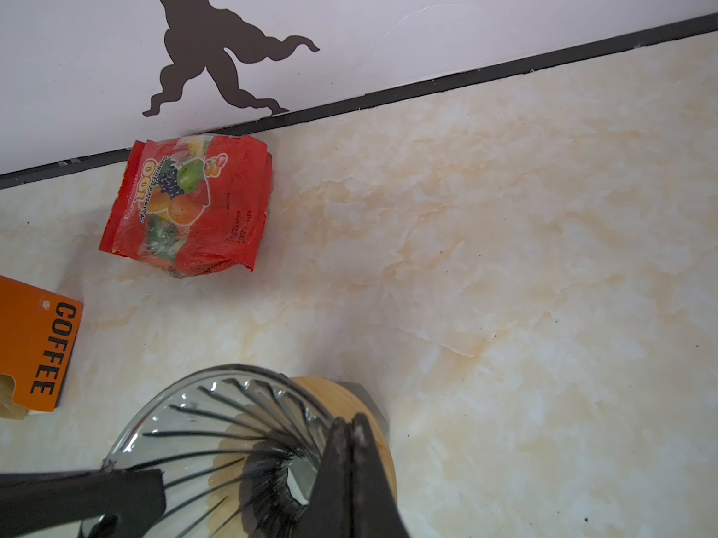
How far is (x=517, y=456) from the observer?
235 mm

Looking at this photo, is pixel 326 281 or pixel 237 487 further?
pixel 326 281

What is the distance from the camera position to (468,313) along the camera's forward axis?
0.888ft

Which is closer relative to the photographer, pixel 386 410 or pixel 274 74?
pixel 386 410

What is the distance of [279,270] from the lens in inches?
12.56

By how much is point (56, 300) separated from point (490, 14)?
1.804 feet

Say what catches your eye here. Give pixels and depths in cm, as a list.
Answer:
- red snack bag (193, 209): 31.2 cm
- dripper (216, 423): 13.9 cm
- orange holder (17, 338): 28.7 cm

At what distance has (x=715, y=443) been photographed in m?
0.22

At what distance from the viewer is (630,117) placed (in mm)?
295

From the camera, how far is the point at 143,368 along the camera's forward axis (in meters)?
0.32

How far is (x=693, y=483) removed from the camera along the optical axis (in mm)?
213

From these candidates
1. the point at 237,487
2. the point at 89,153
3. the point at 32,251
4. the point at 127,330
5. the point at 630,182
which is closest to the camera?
the point at 237,487

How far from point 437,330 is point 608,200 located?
7.25 inches

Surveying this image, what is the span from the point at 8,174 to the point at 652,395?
0.86 m

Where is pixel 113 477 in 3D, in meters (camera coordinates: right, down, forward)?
(-0.088, 0.070, 0.111)

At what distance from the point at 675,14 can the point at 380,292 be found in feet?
1.40

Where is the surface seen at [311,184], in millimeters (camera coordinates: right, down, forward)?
(-55, -90, 344)

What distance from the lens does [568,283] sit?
10.35 inches
